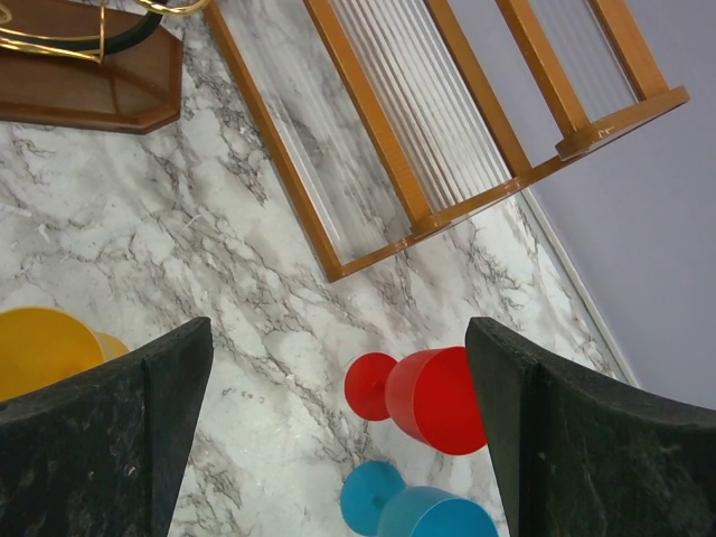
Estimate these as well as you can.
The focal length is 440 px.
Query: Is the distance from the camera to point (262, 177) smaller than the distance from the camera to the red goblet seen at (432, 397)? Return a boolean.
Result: False
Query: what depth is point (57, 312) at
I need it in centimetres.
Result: 26
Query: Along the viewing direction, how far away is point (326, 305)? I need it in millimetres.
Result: 491
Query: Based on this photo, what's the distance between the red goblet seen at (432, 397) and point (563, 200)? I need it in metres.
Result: 0.40
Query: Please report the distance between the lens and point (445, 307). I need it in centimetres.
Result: 54
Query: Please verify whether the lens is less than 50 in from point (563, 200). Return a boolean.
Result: True
